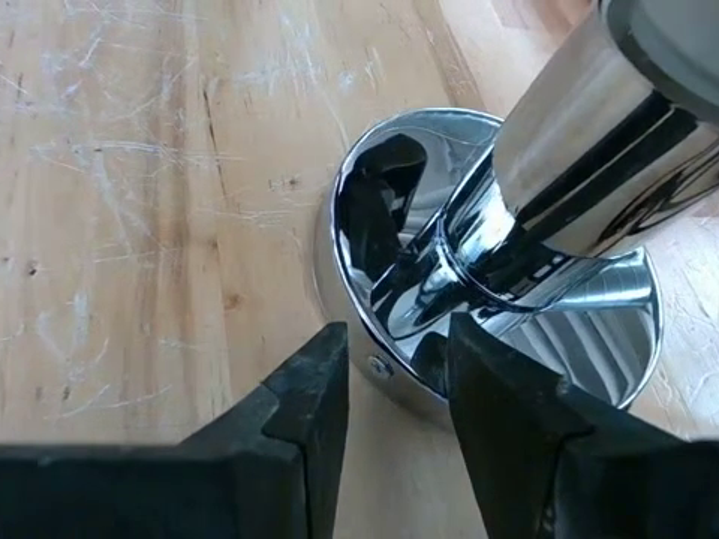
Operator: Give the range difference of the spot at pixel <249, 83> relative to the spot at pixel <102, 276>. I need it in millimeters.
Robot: by 38mm
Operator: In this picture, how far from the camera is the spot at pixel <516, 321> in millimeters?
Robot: The camera is 117mm from the spot at pixel <516, 321>.
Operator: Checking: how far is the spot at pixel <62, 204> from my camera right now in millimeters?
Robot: 115mm, roughly.
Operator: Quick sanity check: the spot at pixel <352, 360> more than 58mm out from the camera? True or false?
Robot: True
